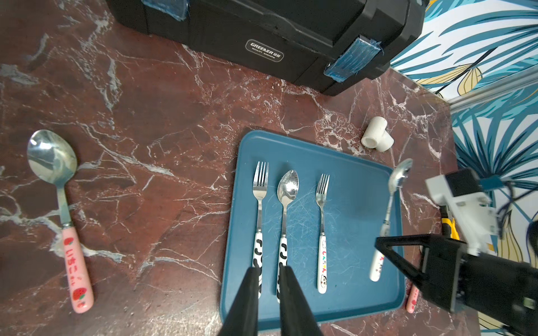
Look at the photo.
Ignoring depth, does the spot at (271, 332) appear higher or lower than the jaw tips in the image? In the image, the spot at (271, 332) appears lower than the jaw tips.
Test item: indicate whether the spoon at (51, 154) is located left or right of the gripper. To reach the spoon at (51, 154), the hand has to go left.
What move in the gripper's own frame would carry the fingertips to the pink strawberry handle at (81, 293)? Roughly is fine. From the current fingertip position, the pink strawberry handle at (81, 293) is reached by moving 19 cm to the left, 10 cm down and 5 cm forward.
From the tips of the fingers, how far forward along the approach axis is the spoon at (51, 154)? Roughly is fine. Along the tool axis, the spoon at (51, 154) sits beyond the tool tip by 11 cm.
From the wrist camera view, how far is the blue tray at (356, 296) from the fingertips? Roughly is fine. Measured at the fingertips, my distance to the blue tray at (356, 296) is 34 cm.
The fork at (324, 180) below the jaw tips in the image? No.
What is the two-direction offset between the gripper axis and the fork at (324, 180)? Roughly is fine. To center the fork at (324, 180) on the tool axis, the gripper moves 10 cm to the right and 8 cm down.
